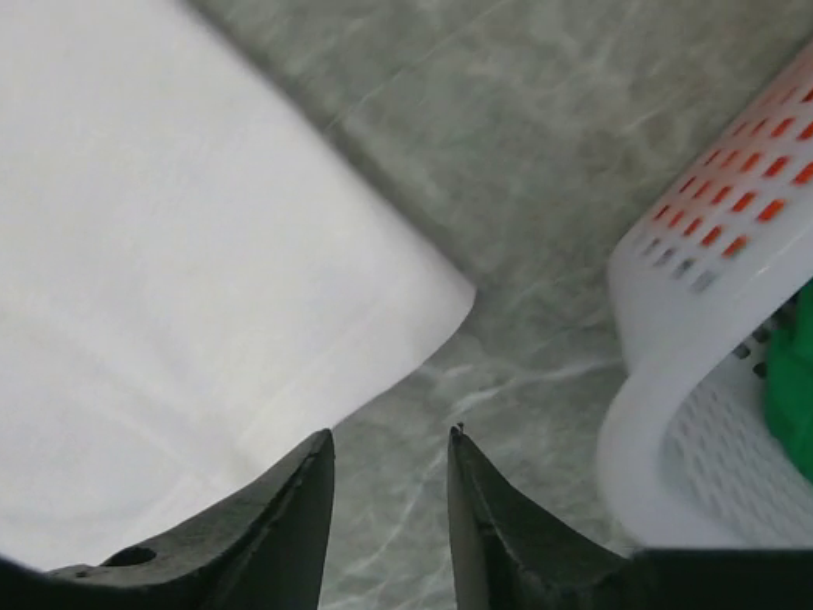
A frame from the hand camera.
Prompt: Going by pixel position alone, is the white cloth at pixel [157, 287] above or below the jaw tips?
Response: Above

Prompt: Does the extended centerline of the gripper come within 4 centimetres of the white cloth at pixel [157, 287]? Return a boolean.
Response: False

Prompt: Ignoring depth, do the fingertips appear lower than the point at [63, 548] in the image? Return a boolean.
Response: False

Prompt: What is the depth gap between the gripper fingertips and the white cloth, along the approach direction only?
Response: ~7.3 centimetres

